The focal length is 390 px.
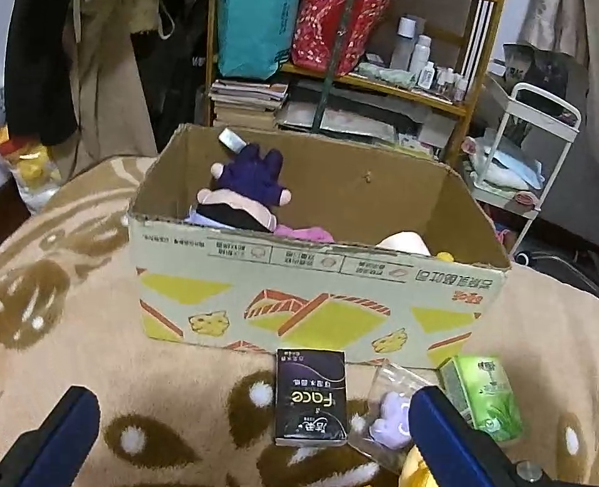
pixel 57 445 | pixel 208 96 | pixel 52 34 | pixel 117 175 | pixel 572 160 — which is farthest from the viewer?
pixel 572 160

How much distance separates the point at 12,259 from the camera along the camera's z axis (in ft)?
1.07

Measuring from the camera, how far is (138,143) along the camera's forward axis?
3.218ft

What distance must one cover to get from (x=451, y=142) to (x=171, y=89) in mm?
800

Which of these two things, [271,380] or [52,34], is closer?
[271,380]

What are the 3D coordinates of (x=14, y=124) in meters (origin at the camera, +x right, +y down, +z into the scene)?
(-0.694, -0.322, 0.740)

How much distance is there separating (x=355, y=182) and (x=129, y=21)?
817mm

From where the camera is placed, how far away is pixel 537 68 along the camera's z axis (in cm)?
67.3

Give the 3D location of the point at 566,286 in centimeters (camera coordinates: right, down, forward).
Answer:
(36.7, 4.7, 43.3)

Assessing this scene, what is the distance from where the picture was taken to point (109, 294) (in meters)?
0.29

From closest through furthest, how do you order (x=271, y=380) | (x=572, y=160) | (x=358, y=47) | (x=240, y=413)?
(x=240, y=413)
(x=271, y=380)
(x=358, y=47)
(x=572, y=160)

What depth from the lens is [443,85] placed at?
0.94m

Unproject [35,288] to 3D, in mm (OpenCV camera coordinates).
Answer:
(-235, 36, 285)

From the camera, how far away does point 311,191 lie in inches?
13.76

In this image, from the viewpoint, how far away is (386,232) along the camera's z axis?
1.238 ft

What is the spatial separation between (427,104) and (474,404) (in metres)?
0.90

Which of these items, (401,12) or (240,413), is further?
(401,12)

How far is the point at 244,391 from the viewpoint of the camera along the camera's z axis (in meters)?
0.25

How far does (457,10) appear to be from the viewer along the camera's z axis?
939mm

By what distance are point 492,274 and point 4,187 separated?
1299mm

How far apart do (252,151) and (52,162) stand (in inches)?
33.41

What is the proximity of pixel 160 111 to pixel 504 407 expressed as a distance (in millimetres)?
1087

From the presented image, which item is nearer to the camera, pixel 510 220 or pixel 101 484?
pixel 101 484
